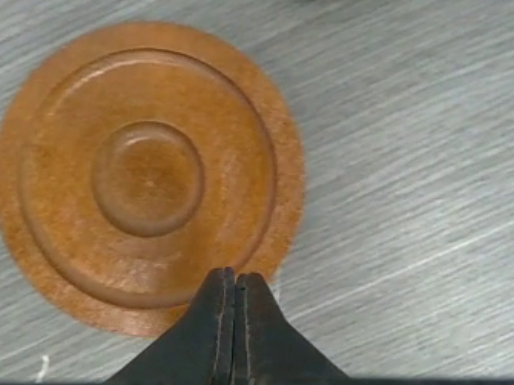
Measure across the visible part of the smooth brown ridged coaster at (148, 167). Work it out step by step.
True size: about 10.8 cm
Edge pixels: (9, 245), (281, 98)
Size in the image = sqrt((281 - 9)^2 + (245 - 98)^2) = 309 px
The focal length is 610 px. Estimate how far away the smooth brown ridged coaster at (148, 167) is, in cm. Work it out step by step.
Depth = focal length * true size / size in the image = 610 * 10.8 / 309 = 21.3 cm
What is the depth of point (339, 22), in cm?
21.6
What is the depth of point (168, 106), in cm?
20.9
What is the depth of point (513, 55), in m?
0.215
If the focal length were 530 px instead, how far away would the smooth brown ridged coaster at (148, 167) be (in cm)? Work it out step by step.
Depth = focal length * true size / size in the image = 530 * 10.8 / 309 = 18.5 cm
